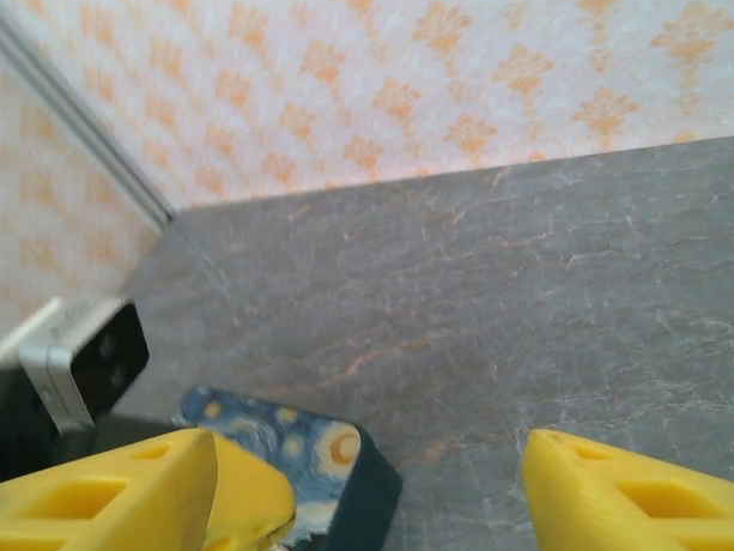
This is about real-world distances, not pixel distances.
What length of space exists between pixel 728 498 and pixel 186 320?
1.910 feet

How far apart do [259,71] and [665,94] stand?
0.445 metres

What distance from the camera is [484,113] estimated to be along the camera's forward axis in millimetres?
519

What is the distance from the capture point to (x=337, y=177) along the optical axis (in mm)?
658

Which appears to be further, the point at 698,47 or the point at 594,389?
the point at 698,47

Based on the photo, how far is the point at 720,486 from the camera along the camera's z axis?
68mm

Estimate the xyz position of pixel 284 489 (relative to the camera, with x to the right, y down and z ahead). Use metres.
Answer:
(-0.029, 0.074, 0.162)

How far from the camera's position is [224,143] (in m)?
0.682

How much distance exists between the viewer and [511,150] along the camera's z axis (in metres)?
0.541

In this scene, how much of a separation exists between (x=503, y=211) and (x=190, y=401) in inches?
13.72

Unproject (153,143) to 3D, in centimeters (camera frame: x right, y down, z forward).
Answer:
(-33.3, -20.7, 72.9)

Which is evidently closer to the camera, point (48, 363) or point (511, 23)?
point (48, 363)

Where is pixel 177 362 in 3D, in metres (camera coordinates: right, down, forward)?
(-0.214, 0.098, 0.529)

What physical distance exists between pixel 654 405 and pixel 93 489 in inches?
13.11

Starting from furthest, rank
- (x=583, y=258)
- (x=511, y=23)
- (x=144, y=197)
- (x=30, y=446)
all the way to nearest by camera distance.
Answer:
(x=144, y=197)
(x=511, y=23)
(x=583, y=258)
(x=30, y=446)

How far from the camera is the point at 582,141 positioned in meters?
0.506

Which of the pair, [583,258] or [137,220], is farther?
[137,220]

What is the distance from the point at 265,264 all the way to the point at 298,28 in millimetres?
276

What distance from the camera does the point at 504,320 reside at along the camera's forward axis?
397 mm

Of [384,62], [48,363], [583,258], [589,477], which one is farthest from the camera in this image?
[384,62]

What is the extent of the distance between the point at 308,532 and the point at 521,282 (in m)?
0.270

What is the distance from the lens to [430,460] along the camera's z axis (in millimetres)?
339

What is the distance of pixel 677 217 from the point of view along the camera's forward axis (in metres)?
0.399
